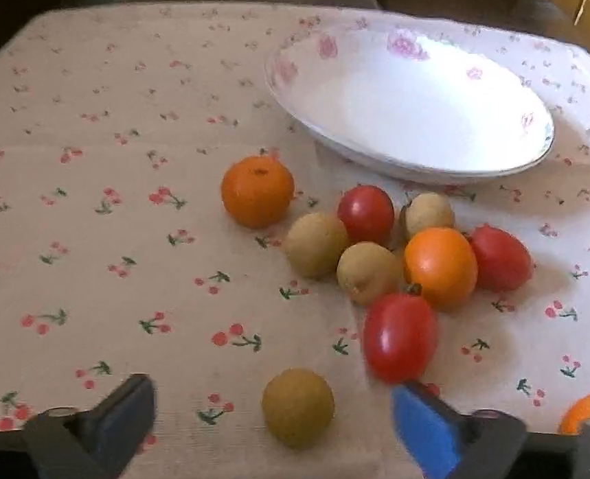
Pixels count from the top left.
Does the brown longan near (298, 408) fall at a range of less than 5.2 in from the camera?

no

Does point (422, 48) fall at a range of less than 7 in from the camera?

no

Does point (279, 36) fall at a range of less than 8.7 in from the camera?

no

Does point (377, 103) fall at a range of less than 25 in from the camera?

yes

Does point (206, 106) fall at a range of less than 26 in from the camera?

yes

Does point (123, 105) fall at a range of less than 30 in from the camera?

yes

